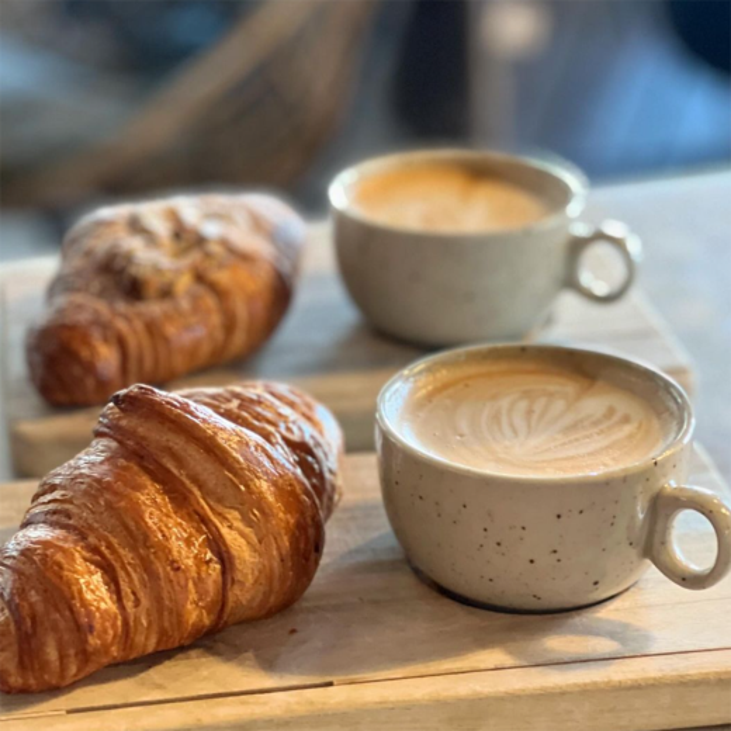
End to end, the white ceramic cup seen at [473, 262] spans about 11.9 cm.
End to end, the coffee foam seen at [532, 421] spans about 8.4 cm.
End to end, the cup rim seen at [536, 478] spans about 9.7 cm.
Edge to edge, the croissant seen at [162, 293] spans 7.1 cm.
